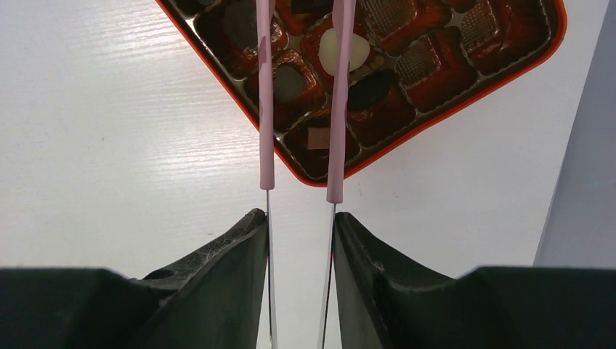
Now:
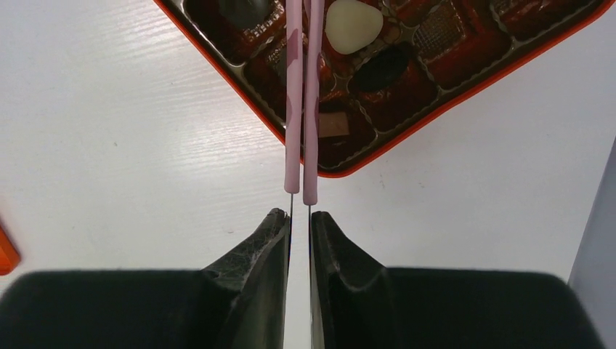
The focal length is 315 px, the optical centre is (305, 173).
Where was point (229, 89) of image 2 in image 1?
[221, 94]
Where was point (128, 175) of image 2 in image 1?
[112, 170]
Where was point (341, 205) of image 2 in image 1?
[321, 211]
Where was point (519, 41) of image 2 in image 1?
[484, 75]
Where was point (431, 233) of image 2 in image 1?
[400, 243]
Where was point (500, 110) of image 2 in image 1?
[466, 134]
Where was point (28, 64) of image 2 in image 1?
[20, 52]
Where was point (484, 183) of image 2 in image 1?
[450, 198]
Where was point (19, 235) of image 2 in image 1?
out of view
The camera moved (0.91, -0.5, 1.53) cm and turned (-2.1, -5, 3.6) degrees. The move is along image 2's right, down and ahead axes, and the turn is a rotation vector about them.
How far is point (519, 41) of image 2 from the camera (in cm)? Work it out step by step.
Match in image 1: (484, 75)
Lens distortion: small
Corrected for the turn = (484, 75) rotated by (2.1, 5, -3.6) degrees = (518, 44)
Shift in y = 44 - 41 = 3 px, too small to triangulate
Depth ≈ 17.5 cm
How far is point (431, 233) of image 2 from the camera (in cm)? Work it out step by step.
Match in image 1: (400, 243)
Lens distortion: small
Corrected for the turn = (400, 243) rotated by (2.1, 5, -3.6) degrees = (434, 226)
Shift in y = 226 - 233 = -7 px, too small to triangulate
Depth ≈ 30.8 cm
